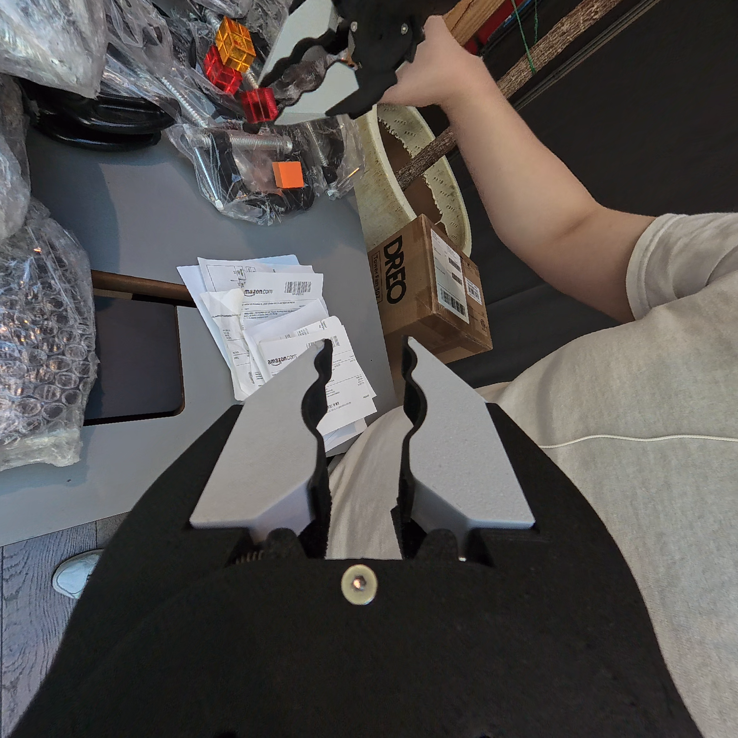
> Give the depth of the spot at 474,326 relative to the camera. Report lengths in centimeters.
I'd say 57.4 centimeters.
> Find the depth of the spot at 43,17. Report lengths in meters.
It's about 0.117 meters away.
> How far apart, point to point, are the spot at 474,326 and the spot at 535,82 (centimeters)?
roughly 197.9 centimeters
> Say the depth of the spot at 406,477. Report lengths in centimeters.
Maybe 7.3 centimeters.
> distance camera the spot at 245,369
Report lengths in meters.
Somewhere near 0.282 meters.
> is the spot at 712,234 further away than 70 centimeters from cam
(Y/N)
N.
